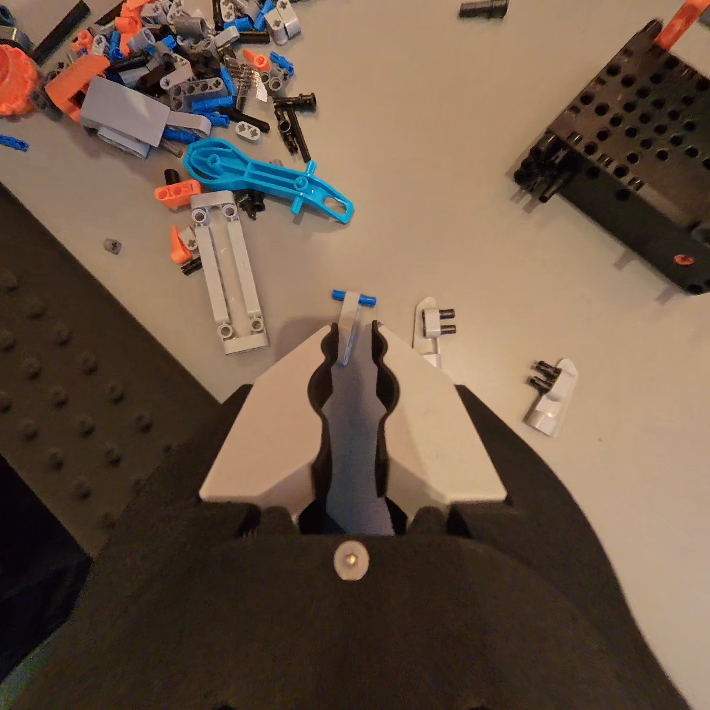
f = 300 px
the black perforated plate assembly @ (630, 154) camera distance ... 129mm
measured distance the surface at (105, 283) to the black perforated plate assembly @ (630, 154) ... 276mm
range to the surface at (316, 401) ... 97mm
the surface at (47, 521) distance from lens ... 207mm
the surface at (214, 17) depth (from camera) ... 171mm
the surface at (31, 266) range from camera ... 163mm
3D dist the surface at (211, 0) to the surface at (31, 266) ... 186mm
